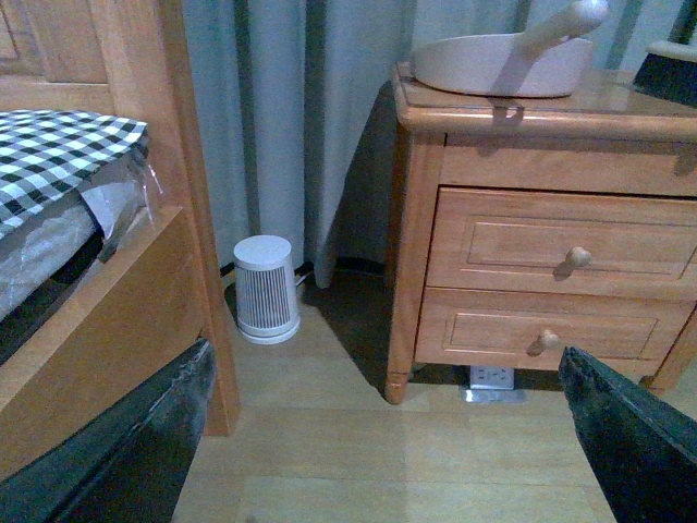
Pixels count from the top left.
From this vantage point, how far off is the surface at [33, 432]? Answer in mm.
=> 257 millimeters
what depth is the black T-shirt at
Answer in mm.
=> I can't see the black T-shirt here.
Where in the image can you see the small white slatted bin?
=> [265, 290]
